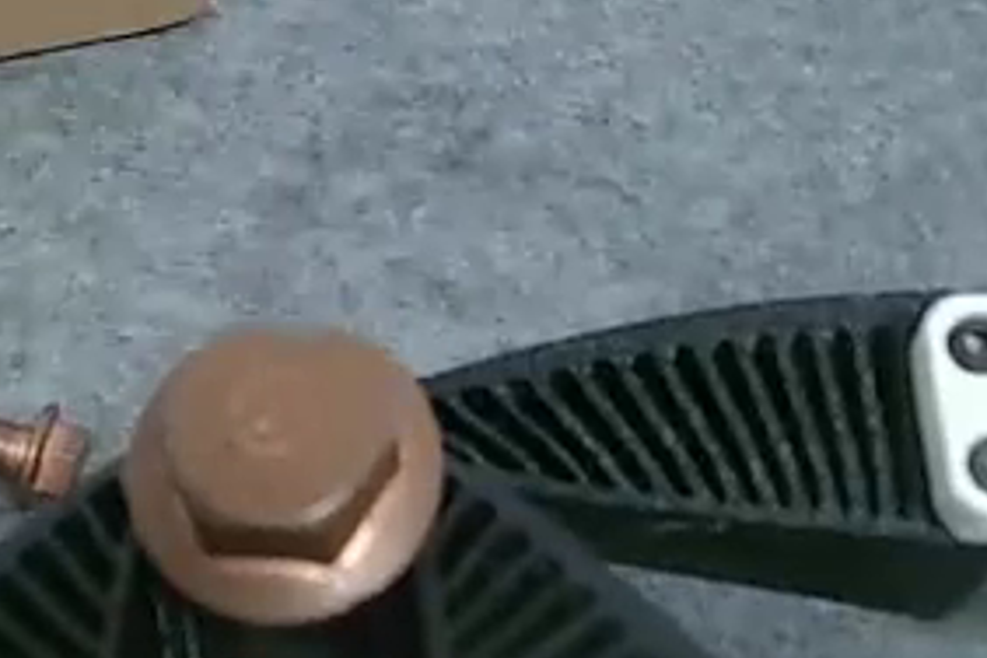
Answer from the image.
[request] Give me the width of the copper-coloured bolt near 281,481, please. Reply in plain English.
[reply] The width across the copper-coloured bolt near 281,481 works out to 0.022 m.
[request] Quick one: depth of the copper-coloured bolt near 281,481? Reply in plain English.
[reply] From the lens, the copper-coloured bolt near 281,481 is about 0.105 m away.
